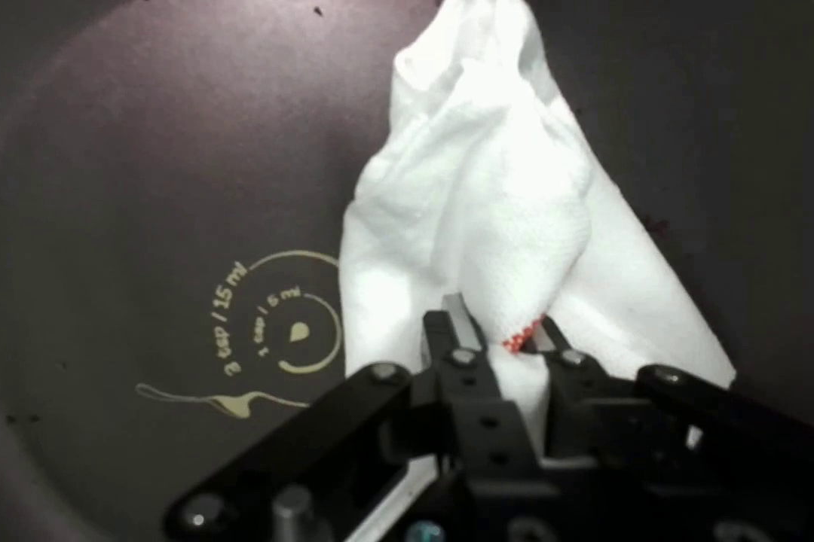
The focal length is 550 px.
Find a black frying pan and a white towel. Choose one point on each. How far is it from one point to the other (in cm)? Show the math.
Black frying pan: pixel (141, 136), depth ≈ 18.2 cm
White towel: pixel (489, 217), depth ≈ 14.1 cm
Offset in the image plane ≈ 11.1 cm
Depth offset = 18.2 − 14.1 = 4.1 cm
Straight-line distance = √(offset in the image plane² + depth offset²) = √(11.1² + 4.1²) = 11.8 cm
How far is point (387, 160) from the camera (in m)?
0.15
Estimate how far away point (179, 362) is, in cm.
20.0
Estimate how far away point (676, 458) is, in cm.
9.0
